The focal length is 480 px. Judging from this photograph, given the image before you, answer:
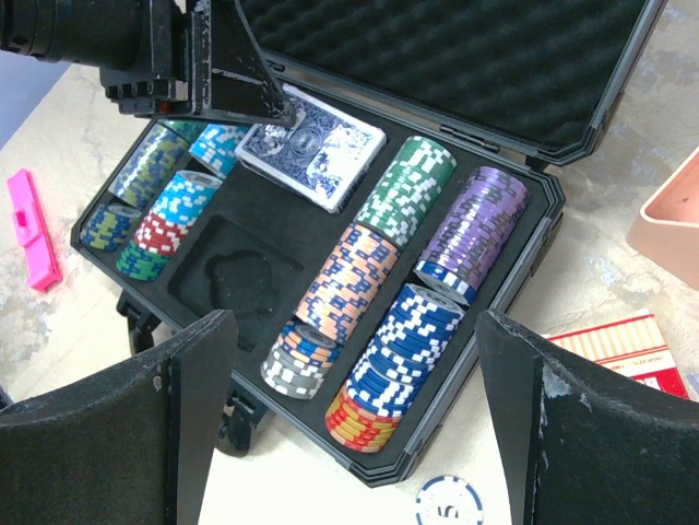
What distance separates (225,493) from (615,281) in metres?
0.302

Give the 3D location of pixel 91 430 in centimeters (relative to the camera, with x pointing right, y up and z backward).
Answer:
(-3.9, -2.5, -7.1)

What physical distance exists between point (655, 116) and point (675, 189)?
0.075 metres

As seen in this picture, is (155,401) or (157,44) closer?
(155,401)

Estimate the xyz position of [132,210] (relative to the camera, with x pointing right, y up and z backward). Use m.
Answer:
(-0.181, 0.043, -0.400)

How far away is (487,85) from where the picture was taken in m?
0.309

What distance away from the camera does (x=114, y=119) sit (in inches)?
20.13

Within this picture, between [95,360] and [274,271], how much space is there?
200mm

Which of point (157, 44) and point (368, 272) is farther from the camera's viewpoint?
point (368, 272)

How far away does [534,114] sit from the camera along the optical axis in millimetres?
297

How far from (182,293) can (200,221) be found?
5.5 cm

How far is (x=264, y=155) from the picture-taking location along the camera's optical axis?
0.344 m

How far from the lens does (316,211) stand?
1.065 feet

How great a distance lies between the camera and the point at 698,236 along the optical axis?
241 millimetres

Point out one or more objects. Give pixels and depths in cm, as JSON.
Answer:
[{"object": "red card box", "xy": [624, 341], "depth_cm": 26.7}]

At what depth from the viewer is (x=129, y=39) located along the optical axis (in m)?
0.241

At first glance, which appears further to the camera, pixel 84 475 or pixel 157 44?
pixel 157 44

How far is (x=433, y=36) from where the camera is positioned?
0.324 metres
